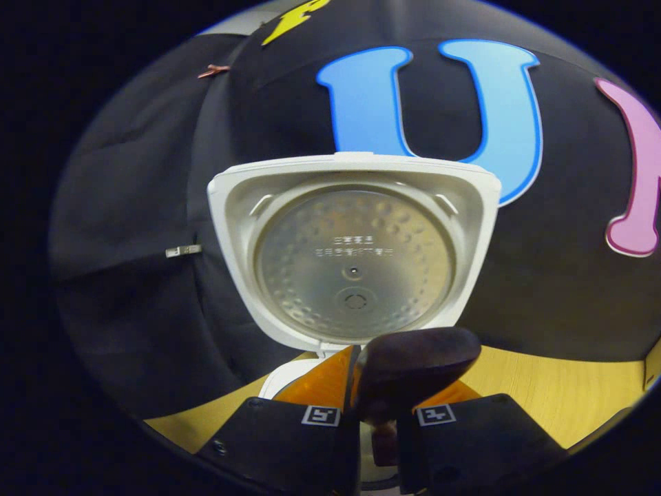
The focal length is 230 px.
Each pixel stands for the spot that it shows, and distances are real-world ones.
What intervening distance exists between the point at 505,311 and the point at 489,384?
0.571 ft

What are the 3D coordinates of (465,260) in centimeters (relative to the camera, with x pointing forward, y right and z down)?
(16.5, 11.5, 1.1)

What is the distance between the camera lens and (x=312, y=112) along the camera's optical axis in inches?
10.42

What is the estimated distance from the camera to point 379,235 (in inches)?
6.58

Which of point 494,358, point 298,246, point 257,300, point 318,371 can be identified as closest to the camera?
point 318,371

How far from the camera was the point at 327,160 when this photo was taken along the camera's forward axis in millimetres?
134

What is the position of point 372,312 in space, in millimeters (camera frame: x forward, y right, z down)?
(206, 40, 72)

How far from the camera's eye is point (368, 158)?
0.13 metres

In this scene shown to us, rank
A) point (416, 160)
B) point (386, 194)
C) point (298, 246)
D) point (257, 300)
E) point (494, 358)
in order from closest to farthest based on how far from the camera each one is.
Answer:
1. point (416, 160)
2. point (386, 194)
3. point (298, 246)
4. point (257, 300)
5. point (494, 358)

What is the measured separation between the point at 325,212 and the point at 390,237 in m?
0.06

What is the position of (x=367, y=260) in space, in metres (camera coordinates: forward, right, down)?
(0.179, 0.030, 0.012)

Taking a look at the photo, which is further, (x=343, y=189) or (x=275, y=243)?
(x=275, y=243)

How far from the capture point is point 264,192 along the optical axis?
0.16 m

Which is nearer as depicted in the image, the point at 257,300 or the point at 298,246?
the point at 298,246

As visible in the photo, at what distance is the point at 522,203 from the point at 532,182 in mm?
33

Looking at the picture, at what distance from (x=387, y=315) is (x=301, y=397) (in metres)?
0.14

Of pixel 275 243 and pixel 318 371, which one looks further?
pixel 275 243

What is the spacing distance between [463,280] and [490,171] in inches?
5.94

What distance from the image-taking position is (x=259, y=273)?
0.20m

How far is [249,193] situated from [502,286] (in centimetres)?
34.3

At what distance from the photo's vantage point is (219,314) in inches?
21.28

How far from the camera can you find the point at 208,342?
1.572ft

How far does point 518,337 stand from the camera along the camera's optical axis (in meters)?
0.27
